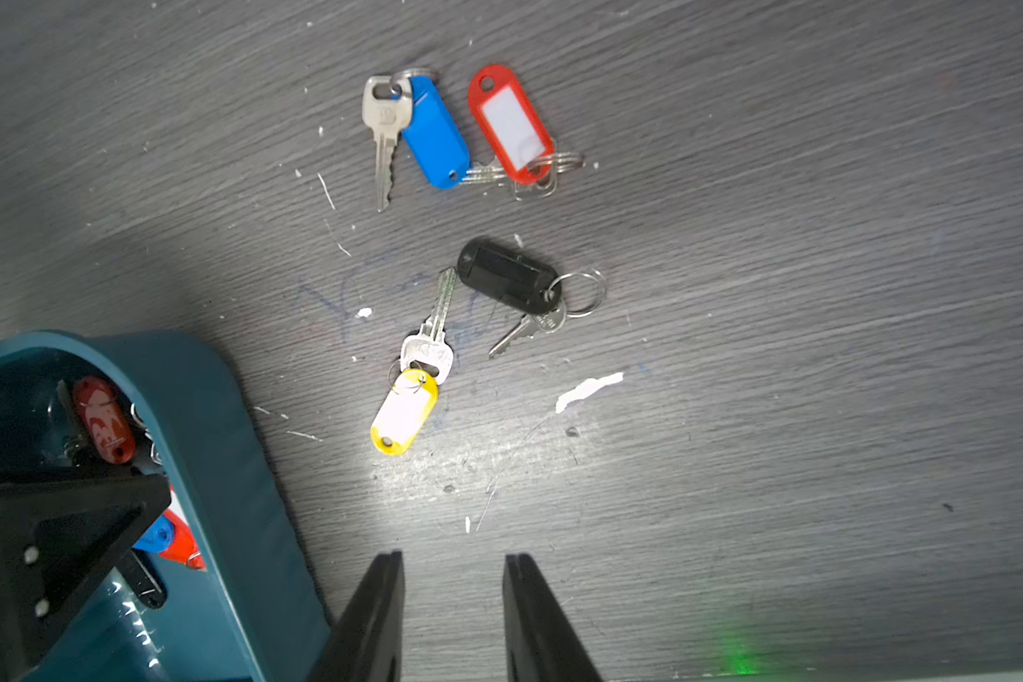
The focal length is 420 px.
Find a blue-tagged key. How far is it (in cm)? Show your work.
Location: (434, 137)
Opposite edges: (408, 145), (453, 120)
Span in the image = sqrt((453 - 408)^2 + (145 - 120)^2) = 51 px
Actual span ≈ 2.2 cm
Distance = focal length * actual span / span in the image = 420 * 2.2 / 51 = 18.1 cm
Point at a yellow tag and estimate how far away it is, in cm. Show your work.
Location: (409, 400)
Opposite edges: (381, 451), (426, 372)
Span in the image = sqrt((426 - 381)^2 + (451 - 372)^2) = 91 px
Actual span ≈ 4.8 cm
Distance = focal length * actual span / span in the image = 420 * 4.8 / 91 = 22.2 cm
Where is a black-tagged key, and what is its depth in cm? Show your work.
Location: (497, 272)
Opposite edges: (460, 255), (559, 299)
Span in the image = sqrt((559 - 460)^2 + (299 - 255)^2) = 108 px
Actual span ≈ 4.8 cm
Distance = focal length * actual span / span in the image = 420 * 4.8 / 108 = 18.7 cm
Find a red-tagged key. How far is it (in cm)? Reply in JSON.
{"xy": [518, 137], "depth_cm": 17.7}
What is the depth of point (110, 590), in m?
0.265
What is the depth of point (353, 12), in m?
0.185
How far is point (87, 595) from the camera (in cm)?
17.6
